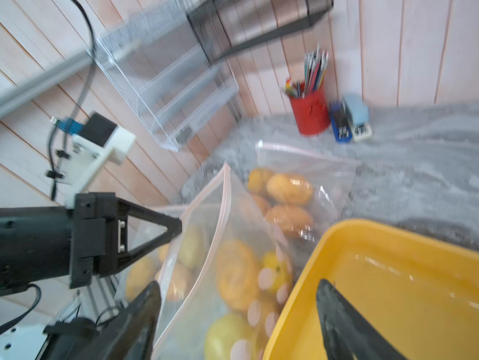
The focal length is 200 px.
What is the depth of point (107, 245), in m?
0.172
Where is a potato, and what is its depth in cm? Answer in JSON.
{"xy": [290, 189], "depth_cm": 39.3}
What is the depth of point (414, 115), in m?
0.469
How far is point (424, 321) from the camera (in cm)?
24.7
